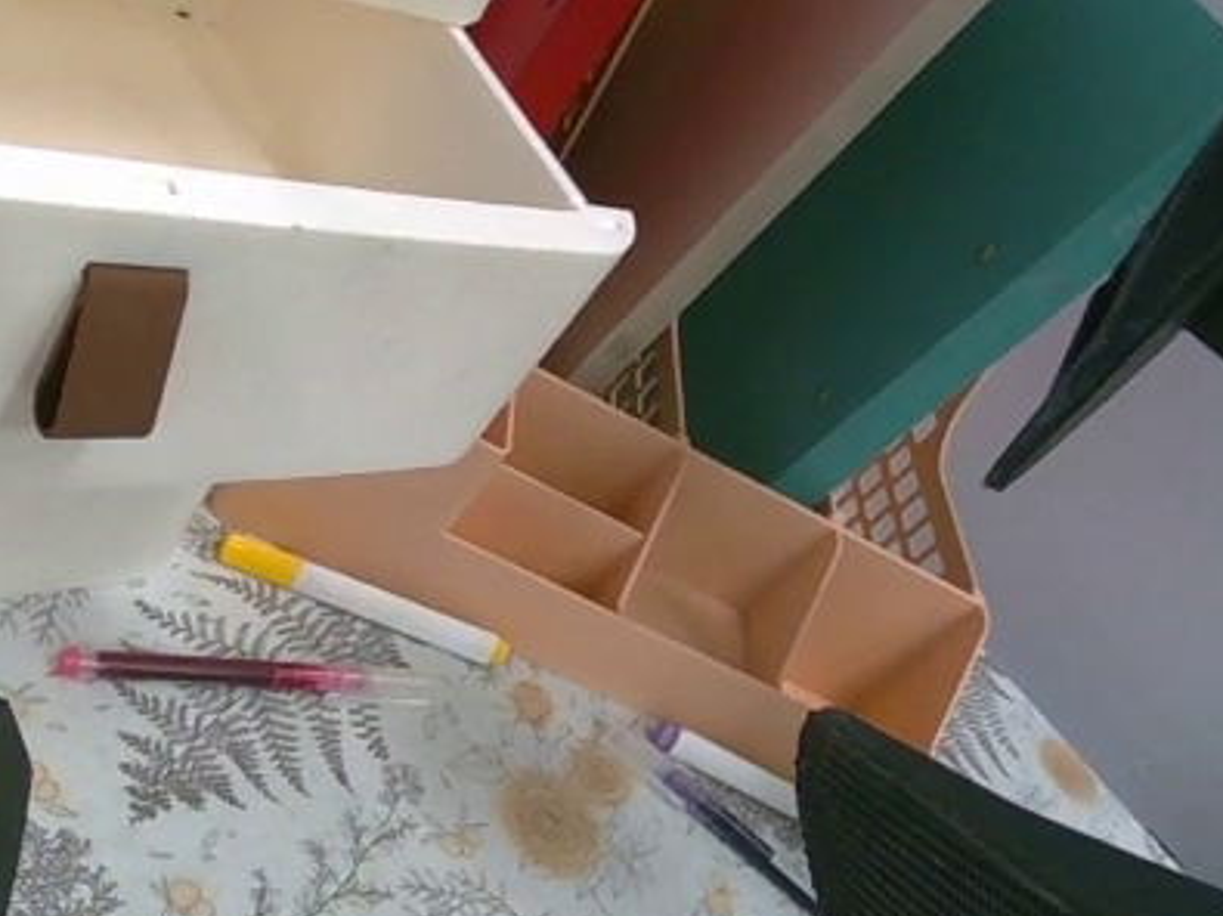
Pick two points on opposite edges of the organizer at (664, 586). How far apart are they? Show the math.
True size: about 10.5 cm
Edge pixels: (553, 665), (661, 432)
Size in pixels = sqrt((661 - 553)^2 + (665 - 432)^2) = 257 px
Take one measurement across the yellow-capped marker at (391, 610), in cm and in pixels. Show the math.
True size: about 12.1 cm
Edge pixels: (224, 545), (507, 655)
Size in pixels = sqrt((507 - 224)^2 + (655 - 545)^2) = 304 px
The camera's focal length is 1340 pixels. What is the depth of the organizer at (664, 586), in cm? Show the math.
Depth = focal length * true size / size in pixels = 1340 * 10.5 / 257 = 54.7 cm
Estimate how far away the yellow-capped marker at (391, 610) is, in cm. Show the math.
Depth = focal length * true size / size in pixels = 1340 * 12.1 / 304 = 53.3 cm
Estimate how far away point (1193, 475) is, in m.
0.734
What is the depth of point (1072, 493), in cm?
77.6
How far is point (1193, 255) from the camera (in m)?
0.298
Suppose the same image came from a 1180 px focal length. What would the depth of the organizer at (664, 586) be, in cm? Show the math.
Depth = focal length * true size / size in pixels = 1180 * 10.5 / 257 = 48.2 cm
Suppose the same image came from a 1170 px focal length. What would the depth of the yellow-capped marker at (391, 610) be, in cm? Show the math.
Depth = focal length * true size / size in pixels = 1170 * 12.1 / 304 = 46.6 cm
